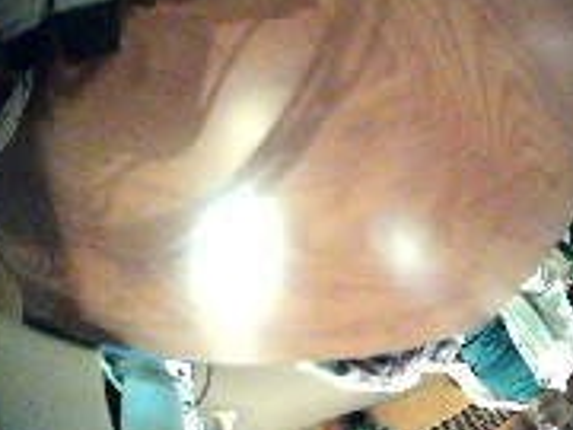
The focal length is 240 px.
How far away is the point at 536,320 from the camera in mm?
445

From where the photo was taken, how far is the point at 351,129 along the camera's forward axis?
4.04 inches

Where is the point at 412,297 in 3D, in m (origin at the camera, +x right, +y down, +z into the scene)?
(0.110, 0.078, 0.191)

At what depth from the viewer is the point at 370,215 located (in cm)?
13.2

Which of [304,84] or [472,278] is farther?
[472,278]

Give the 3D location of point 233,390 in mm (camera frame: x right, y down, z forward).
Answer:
(-543, 1490, 1846)

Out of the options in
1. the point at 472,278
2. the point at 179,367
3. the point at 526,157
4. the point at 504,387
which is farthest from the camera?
the point at 504,387

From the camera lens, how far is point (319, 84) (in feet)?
0.297

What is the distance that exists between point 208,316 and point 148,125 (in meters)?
0.125

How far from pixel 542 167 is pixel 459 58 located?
0.152 m

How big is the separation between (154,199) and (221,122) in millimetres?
49

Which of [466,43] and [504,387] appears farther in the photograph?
[504,387]

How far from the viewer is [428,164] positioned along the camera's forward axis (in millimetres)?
116

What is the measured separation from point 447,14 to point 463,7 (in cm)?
1.2

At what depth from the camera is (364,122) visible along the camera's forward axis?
3.97 inches

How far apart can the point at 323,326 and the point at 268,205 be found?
4.92 inches

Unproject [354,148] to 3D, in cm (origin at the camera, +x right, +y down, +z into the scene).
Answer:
(3.2, -3.2, 10.8)

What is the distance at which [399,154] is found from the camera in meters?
0.111

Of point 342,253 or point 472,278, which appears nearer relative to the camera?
point 342,253

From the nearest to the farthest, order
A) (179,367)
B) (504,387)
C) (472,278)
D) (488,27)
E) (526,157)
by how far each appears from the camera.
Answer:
(488,27) < (526,157) < (472,278) < (179,367) < (504,387)

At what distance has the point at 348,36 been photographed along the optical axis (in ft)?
0.262

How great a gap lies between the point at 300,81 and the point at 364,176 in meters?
0.057

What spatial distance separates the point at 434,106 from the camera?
9.8cm
